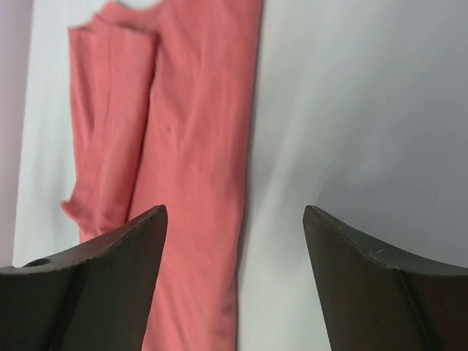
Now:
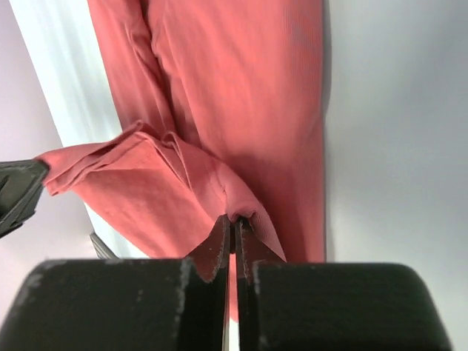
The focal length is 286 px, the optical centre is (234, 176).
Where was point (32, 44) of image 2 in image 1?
[33, 109]
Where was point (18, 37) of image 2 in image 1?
[18, 87]
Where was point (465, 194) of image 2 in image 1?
out of view
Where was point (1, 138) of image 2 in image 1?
out of view
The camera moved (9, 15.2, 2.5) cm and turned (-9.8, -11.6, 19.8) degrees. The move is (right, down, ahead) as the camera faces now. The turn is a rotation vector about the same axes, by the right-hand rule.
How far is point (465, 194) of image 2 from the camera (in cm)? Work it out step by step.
Match in image 1: out of view, so can't triangulate
Depth by eye: about 12.2 cm
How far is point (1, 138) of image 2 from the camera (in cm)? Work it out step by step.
Match in image 1: out of view, so can't triangulate
Depth by eye: about 61.7 cm
